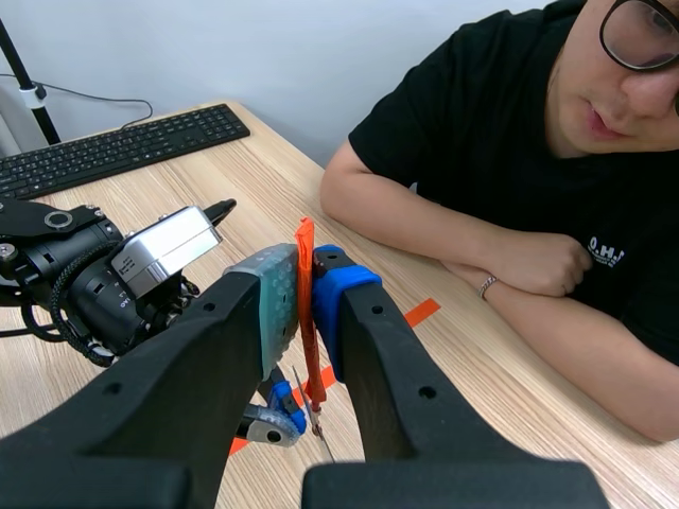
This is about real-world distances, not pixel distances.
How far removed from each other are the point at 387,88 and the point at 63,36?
2.159 ft

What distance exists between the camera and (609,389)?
434 mm

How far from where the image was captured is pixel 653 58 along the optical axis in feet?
0.92

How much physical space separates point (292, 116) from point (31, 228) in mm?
730

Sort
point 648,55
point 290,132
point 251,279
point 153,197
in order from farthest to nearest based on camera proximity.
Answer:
point 290,132
point 153,197
point 648,55
point 251,279

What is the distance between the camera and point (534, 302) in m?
0.49

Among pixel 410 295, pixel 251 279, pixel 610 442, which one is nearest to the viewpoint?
pixel 251 279

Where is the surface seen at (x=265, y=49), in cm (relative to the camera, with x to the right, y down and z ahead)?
(-15.9, -40.3, 81.8)

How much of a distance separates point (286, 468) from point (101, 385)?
0.38m

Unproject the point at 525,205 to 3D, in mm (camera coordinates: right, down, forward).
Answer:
(225, -59, 518)

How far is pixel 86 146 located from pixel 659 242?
84.7cm

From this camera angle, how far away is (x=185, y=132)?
77.3 cm

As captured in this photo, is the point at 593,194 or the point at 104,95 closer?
the point at 593,194

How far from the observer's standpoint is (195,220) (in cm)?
21.1

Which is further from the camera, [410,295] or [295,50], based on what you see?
[295,50]

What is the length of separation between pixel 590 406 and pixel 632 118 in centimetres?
31.3

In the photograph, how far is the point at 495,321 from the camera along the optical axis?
0.53 metres

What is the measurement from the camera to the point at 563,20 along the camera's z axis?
0.44 metres

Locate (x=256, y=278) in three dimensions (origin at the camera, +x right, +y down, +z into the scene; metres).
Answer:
(-0.021, 0.006, 0.098)

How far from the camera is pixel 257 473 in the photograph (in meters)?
0.39

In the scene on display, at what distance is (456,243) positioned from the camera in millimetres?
545

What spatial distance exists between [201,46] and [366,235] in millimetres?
540

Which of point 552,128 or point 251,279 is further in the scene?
point 552,128
